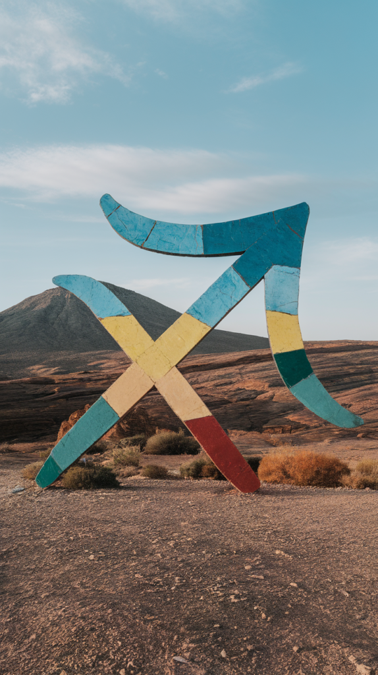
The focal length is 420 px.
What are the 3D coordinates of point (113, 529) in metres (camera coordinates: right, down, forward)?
(-1.01, 2.57, 5.64)

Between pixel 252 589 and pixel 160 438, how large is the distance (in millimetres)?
11650

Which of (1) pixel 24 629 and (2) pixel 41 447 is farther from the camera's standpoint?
(2) pixel 41 447

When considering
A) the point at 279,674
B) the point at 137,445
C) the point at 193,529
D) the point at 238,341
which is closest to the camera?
the point at 279,674

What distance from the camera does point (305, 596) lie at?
11.7 feet

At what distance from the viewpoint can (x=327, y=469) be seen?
934 cm

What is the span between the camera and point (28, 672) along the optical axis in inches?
106

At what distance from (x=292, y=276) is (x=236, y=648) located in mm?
5531

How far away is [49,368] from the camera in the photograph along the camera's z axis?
5284 cm

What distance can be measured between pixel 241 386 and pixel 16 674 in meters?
24.9

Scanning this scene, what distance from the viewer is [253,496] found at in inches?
288

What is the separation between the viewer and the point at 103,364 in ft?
173

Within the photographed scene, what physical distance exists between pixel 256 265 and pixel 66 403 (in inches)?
755

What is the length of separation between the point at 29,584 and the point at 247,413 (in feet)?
62.9

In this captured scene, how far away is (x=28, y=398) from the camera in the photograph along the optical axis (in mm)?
24453

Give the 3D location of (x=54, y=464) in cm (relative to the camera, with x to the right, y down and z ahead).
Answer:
(-253, 239, 792)

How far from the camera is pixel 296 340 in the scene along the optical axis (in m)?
6.86

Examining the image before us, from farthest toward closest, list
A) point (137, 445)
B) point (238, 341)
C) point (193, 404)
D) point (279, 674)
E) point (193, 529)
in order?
point (238, 341)
point (137, 445)
point (193, 404)
point (193, 529)
point (279, 674)

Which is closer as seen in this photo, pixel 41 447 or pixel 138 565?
pixel 138 565

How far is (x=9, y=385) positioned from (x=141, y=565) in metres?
25.9

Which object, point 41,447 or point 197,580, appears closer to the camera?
point 197,580

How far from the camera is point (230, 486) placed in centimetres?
836

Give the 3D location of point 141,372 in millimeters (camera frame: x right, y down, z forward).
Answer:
(-848, 634, 7582)
